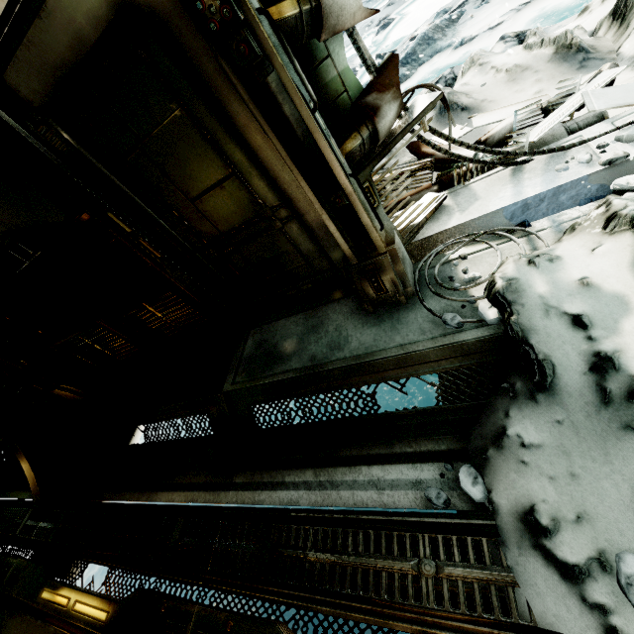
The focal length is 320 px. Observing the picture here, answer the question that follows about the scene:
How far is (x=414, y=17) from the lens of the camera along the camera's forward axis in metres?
14.6

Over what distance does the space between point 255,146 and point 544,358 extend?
7.30 ft

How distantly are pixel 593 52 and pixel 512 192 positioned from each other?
3048mm

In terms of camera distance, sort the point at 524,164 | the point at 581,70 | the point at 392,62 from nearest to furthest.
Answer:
the point at 392,62 → the point at 524,164 → the point at 581,70

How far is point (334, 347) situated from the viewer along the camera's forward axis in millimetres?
2715

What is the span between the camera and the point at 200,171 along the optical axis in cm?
240

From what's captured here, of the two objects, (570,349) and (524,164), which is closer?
(570,349)

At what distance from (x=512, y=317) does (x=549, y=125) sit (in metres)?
2.14

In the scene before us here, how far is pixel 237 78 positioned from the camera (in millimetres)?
1726

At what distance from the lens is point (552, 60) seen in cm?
412

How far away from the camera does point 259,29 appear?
1558mm

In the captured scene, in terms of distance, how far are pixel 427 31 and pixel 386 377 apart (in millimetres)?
11754

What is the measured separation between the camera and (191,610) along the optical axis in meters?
2.44

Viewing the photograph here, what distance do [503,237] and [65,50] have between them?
3120 millimetres

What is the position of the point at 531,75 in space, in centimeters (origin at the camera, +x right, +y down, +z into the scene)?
(286, -322, 423)

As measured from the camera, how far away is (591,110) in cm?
259

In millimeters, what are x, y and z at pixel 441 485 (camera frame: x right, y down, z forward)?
(810, 1101, 2066)

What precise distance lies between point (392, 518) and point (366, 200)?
7.22ft

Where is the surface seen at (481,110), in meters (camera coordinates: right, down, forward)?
(2.31, -2.89, 4.43)

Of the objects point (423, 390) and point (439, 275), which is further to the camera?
point (423, 390)

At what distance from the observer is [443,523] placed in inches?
75.4

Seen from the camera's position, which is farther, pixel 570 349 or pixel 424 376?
pixel 424 376

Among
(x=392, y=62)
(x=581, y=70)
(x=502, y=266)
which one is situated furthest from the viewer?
(x=581, y=70)
